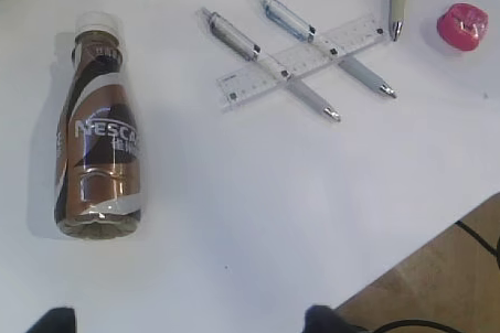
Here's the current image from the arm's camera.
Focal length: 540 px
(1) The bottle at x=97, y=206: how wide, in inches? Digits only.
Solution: 2.0
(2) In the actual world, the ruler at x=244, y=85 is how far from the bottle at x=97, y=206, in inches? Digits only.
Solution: 6.7
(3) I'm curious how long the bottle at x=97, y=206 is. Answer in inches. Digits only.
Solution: 6.6
